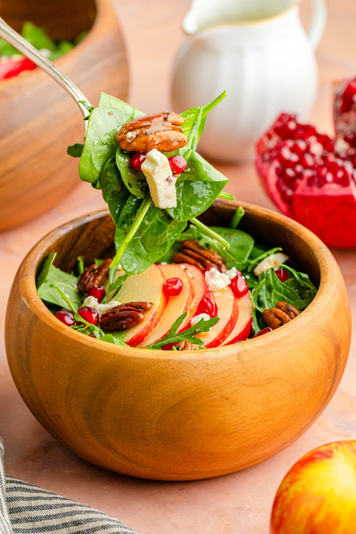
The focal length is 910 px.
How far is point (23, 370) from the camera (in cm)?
47.8
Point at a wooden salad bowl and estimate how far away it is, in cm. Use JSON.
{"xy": [179, 384], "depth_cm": 43.8}
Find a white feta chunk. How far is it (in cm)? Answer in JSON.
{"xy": [160, 179], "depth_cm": 47.0}
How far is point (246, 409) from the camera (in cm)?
44.8
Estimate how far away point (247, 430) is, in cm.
45.3
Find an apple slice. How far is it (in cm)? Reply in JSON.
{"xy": [145, 293], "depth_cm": 52.1}
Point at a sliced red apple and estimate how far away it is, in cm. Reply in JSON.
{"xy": [172, 304], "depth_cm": 51.9}
